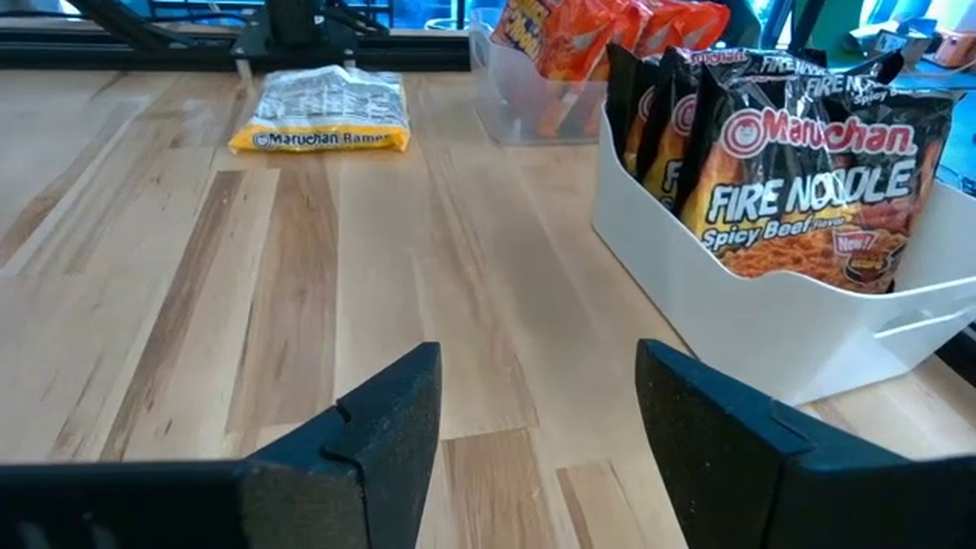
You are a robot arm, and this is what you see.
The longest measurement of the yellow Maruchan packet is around 119 millimetres.
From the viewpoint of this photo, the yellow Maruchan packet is 396 millimetres away.
